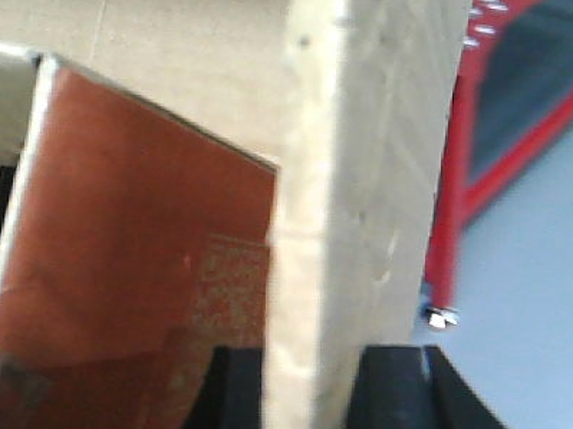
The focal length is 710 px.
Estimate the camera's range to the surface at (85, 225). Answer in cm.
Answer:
It's about 14.6 centimetres away.
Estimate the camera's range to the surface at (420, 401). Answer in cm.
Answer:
It's about 9.5 centimetres away.
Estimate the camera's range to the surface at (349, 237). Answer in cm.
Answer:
It's about 10.2 centimetres away.
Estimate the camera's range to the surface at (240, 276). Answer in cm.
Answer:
It's about 22.0 centimetres away.
